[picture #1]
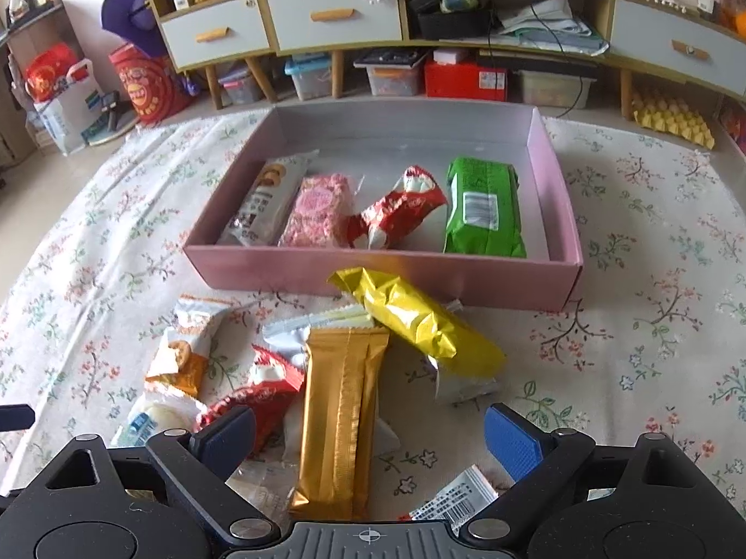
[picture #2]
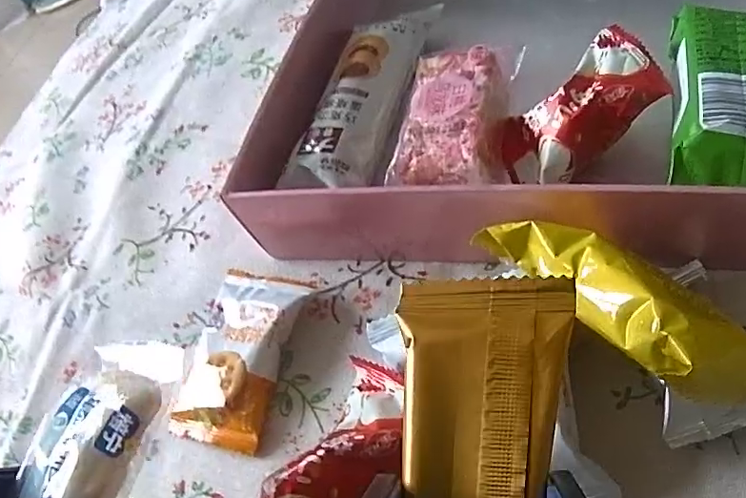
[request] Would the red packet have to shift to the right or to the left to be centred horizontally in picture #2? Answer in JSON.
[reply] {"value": "left"}
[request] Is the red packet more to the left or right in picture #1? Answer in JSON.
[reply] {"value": "left"}
